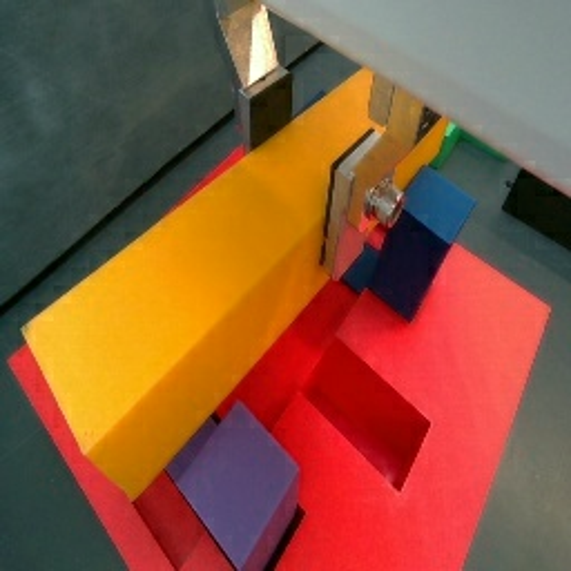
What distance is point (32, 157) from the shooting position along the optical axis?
0.284m

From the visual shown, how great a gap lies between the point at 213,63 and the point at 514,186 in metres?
0.310

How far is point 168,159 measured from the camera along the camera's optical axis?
34.8cm

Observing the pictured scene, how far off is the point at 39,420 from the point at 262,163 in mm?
217

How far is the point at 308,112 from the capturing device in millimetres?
148

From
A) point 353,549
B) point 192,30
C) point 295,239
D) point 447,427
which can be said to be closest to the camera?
point 295,239

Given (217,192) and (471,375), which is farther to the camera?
(471,375)

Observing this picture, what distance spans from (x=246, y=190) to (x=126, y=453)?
0.073 m

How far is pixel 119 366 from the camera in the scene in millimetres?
91

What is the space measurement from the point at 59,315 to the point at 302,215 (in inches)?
3.04

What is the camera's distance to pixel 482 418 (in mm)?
182

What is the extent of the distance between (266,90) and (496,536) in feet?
0.738

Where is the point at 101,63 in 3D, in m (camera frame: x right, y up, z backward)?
(-0.160, 0.152, -0.312)

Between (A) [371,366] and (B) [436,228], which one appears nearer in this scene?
(B) [436,228]

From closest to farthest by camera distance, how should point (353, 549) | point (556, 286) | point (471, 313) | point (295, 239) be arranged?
point (295, 239) → point (353, 549) → point (471, 313) → point (556, 286)

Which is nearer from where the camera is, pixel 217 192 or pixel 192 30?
pixel 217 192

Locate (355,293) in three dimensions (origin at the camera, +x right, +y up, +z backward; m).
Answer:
(0.051, -0.003, -0.230)

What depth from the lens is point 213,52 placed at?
1.223ft

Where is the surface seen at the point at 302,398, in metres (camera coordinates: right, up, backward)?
(0.013, -0.044, -0.188)

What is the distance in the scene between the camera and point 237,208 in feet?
0.394

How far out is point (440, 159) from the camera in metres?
0.346

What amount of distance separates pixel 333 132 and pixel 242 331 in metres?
0.074

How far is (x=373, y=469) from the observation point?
171 mm
